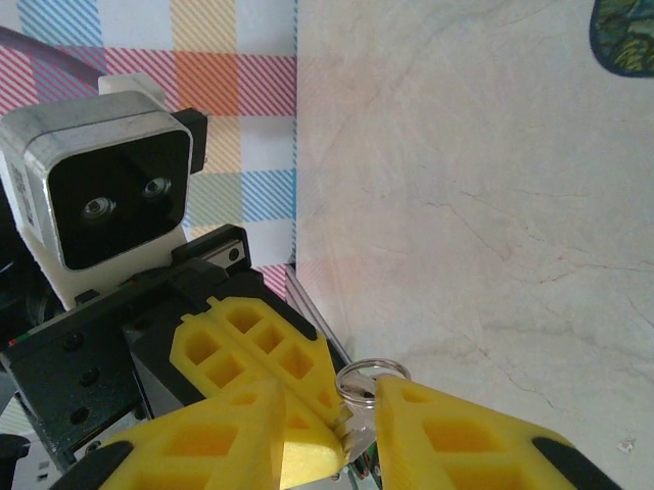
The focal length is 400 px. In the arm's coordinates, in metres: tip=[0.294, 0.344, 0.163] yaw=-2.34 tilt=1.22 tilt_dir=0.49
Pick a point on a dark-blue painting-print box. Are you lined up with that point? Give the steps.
Dark-blue painting-print box: pixel (626, 36)
Going straight down, the gripper lands: right of the image
Offset right in the image ≈ 0.011 m (measured parallel to the ground, though from here the point appears left of the landing spot)
Offset up in the image ≈ 0.082 m
Image right, in the arm's axes = (cos(yaw), sin(yaw)) = (cos(-2.34), sin(-2.34)) = (-0.696, -0.718)
Image up, in the arm's axes = (-sin(yaw), cos(yaw)) = (0.718, -0.696)
Move = offset right * image right + offset up * image up = 0.011 * (-0.696, -0.718) + 0.082 * (0.718, -0.696) = (0.051, -0.065) m
Goal = tip + move = (0.294, 0.344) + (0.051, -0.065) = (0.345, 0.279) m
Distance to move = sqrt(0.051^2 + (-0.065)^2) = 0.083 m
Lined up (within 0.02 m)? 0.083 >= 0.02, so no
